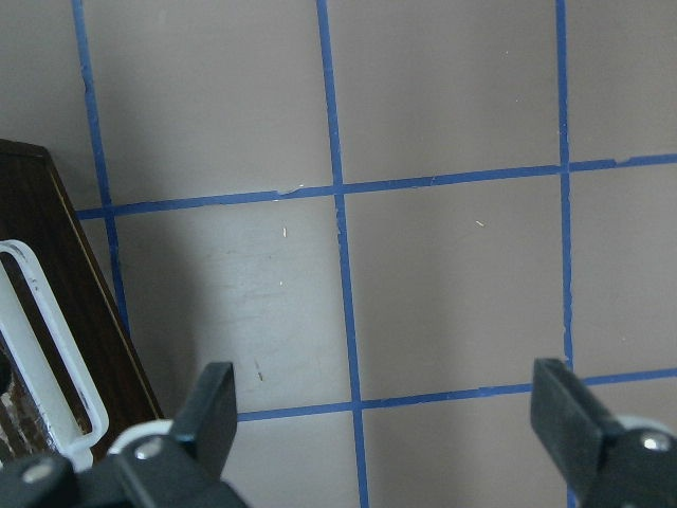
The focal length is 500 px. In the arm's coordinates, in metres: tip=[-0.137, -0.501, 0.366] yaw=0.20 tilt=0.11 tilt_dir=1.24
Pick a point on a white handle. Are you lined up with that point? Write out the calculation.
White handle: pixel (74, 445)
Spot straight below the gripper: (347, 250)
Offset right in the image ≈ -0.213 m
Offset up in the image ≈ -0.127 m
Image right, in the arm's axes = (cos(yaw), sin(yaw)) = (cos(0.20), sin(0.20)) = (0.980, 0.199)
Image up, in the arm's axes = (-sin(yaw), cos(yaw)) = (-0.199, 0.980)
Move = offset right × image right + offset up × image up = -0.213 × (0.980, 0.199) + (-0.127) × (-0.199, 0.980) = (-0.183, -0.167) m
Goal = tip + move = (-0.137, -0.501) + (-0.183, -0.167) = (-0.320, -0.668) m
Length of the move = √((-0.183)² + (-0.167)²) = 0.248 m
Lined up (within 0.02 m)? 0.248 ≥ 0.02, so no
